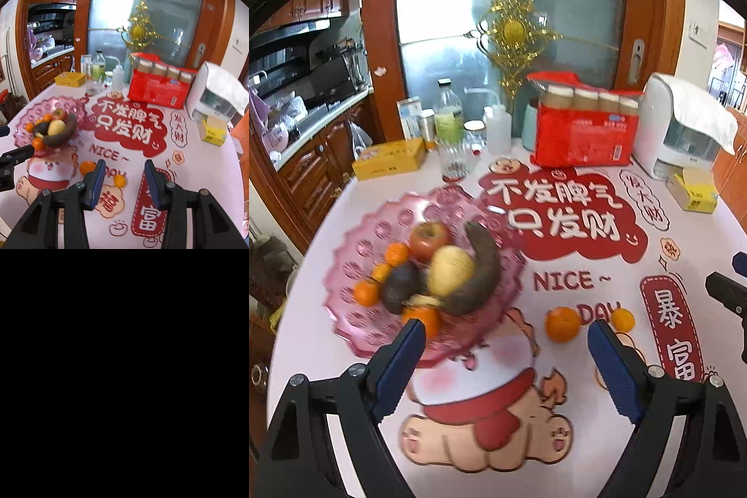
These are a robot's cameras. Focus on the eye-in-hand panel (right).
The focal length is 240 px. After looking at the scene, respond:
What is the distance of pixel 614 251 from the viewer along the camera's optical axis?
374 millimetres

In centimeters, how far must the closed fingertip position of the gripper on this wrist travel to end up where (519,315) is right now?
18.6

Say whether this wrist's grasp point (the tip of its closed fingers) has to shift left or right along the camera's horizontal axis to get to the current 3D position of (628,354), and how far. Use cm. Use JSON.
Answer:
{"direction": "right", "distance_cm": 4.9}

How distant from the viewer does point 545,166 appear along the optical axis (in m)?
0.529

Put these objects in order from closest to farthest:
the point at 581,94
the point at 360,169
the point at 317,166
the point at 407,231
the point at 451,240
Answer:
the point at 451,240
the point at 407,231
the point at 581,94
the point at 360,169
the point at 317,166

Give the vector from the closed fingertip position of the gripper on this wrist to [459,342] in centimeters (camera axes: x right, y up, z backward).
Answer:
(-4.3, -5.4, -9.6)

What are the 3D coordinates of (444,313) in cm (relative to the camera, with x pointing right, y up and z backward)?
(-6.3, -7.5, -26.1)

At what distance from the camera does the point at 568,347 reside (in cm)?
27.6

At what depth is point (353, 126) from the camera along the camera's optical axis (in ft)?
4.528

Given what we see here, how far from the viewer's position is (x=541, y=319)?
0.994ft

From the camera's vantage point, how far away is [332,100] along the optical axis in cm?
123.7

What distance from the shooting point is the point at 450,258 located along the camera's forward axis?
27.7 cm

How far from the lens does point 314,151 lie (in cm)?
102.7

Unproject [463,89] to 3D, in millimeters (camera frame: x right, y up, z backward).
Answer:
(-99, 449, -547)

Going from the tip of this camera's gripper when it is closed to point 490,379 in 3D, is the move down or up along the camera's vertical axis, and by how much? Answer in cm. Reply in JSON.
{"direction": "down", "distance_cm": 11.6}

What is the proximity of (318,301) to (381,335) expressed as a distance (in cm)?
18.0

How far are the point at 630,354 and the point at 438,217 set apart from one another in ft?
1.127

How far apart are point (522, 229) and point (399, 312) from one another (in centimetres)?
24.2

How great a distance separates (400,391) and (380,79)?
0.723 meters

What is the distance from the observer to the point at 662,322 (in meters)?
0.287

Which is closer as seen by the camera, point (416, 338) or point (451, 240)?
point (416, 338)

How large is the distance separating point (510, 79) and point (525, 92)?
0.182 feet

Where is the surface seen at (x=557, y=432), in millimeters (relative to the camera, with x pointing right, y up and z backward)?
(68, -214, -207)

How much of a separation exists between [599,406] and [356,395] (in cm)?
28.1

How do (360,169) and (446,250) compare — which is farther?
(360,169)

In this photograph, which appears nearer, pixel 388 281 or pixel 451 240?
pixel 388 281

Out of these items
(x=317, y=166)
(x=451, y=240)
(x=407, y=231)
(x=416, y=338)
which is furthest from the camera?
(x=317, y=166)
